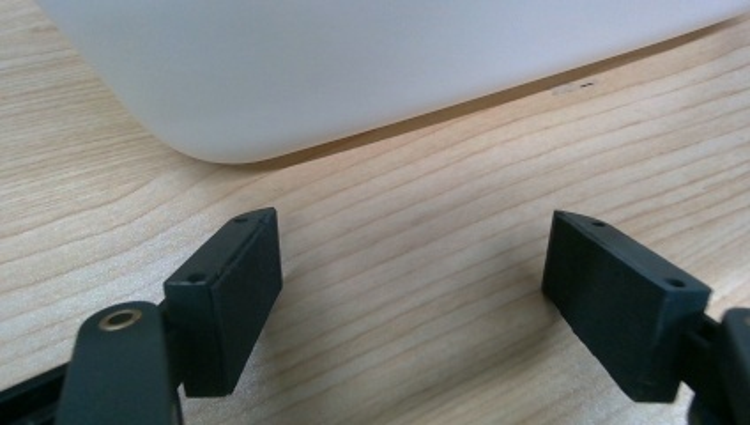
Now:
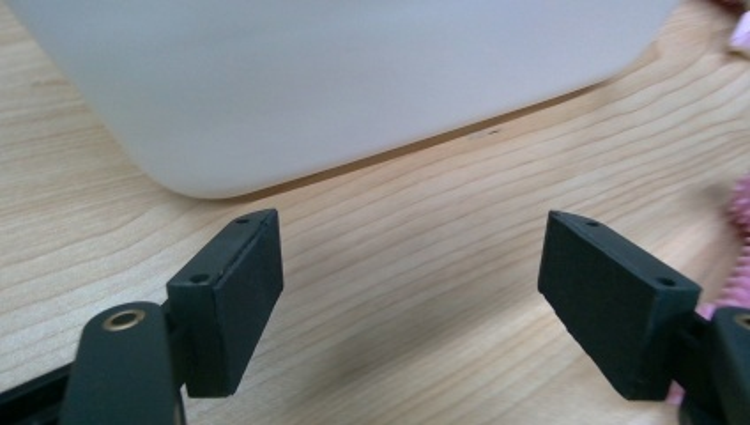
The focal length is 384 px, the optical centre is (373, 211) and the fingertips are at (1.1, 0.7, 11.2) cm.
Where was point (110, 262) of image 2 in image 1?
[108, 242]
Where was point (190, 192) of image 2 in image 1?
[205, 157]
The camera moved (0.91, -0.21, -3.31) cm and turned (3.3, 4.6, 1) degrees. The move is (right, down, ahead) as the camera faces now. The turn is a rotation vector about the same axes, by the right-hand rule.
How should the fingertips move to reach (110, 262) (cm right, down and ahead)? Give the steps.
Match in image 1: (108, 242)
Lens distortion: small
Without the rotation = (108, 242) rotated by (-3.3, -4.6, -1) degrees = (58, 272)
Disparity in x = 58 − 110 = -52 px
Pixels from centre = 58 − 373 = -315 px
Depth = (focal length × move right − pixels from centre × move ahead) ÷ disparity = (384 × 0.91 − (-315) × (-3.31)) ÷ (-52) = (349.44 − 1042.65) ÷ (-52) = -693.21 ÷ (-52) = 13.3 cm
Right of the camera = (x − centre x) × depth ÷ focal length = (110 − 373) × 13.3 ÷ 384 = -9.1 cm
Down from the camera = (y − centre y) × depth ÷ focal length = (262 − 211) × 13.3 ÷ 384 = 1.8 cm
Offset = (right, down, depth) − fingertips = (-9.1, 1.8, 13.3) − (1.1, 0.7, 11.2) = (-10.2, 1.1, 2.1) cm
Would closing now pinch that exact spot? no
